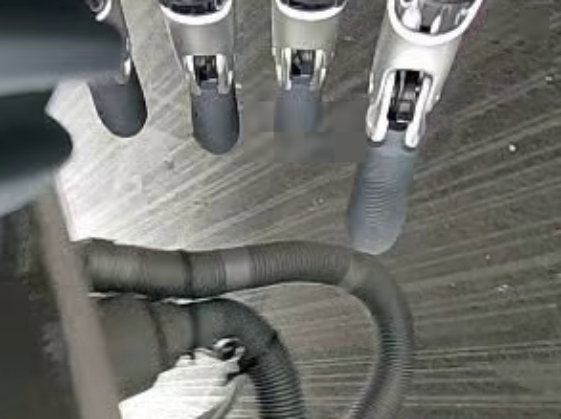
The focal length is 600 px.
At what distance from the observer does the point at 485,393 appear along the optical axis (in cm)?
74.5

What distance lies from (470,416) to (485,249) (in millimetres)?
222

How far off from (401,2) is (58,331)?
18.6cm

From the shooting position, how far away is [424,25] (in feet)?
0.443

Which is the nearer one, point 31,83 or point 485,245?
point 31,83

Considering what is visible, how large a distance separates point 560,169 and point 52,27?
64.6 centimetres

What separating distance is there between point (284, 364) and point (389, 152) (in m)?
0.312

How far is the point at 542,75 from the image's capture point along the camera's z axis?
61.8 centimetres

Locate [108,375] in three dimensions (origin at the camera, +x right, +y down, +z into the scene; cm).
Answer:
(-7.4, 7.2, 25.2)

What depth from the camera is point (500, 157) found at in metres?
0.666

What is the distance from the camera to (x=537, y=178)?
0.643 metres

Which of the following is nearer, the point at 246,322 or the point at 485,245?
the point at 246,322

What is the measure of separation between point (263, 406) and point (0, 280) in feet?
0.849

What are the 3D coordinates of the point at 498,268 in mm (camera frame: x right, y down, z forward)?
(245, 69, 696)

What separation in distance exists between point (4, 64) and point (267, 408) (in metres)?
0.420

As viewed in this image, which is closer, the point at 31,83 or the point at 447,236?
the point at 31,83

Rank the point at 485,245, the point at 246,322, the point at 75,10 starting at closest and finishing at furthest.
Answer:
the point at 75,10, the point at 246,322, the point at 485,245

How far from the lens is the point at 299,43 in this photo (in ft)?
0.536

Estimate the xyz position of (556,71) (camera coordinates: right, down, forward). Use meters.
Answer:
(0.266, -0.132, 0.608)

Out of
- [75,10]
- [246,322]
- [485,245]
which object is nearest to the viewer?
[75,10]

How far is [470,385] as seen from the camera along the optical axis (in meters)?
0.756

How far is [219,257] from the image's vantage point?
43.7 centimetres

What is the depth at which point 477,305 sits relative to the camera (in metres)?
0.725
